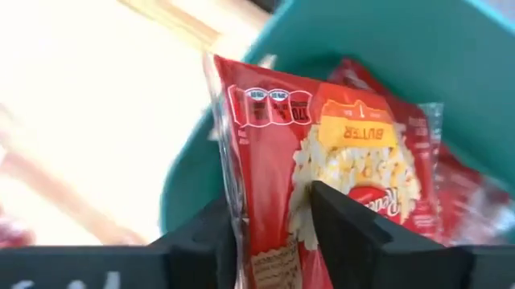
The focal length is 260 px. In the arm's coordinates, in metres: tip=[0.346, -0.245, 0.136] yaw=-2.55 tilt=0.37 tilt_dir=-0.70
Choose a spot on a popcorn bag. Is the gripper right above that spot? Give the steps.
Popcorn bag: at (314, 129)
Going straight down, the gripper lands at: (282, 190)
Gap right in the image: about 0.012 m
Gap up in the image: about 0.025 m
Image right, in the arm's axes = (cos(yaw), sin(yaw)) = (cos(-2.55), sin(-2.55)) = (-0.830, -0.558)
Image up, in the arm's axes = (-sin(yaw), cos(yaw)) = (0.558, -0.830)
Move = gap right * image right + gap up * image up = 0.012 * (-0.830, -0.558) + 0.025 * (0.558, -0.830) = (0.004, -0.027) m
Goal = tip + move = (0.346, -0.245) + (0.004, -0.027) = (0.350, -0.272) m
Length of the move = sqrt(0.004^2 + (-0.027)^2) = 0.027 m
Lined up (within 0.02 m)? 0.027 >= 0.02, so no
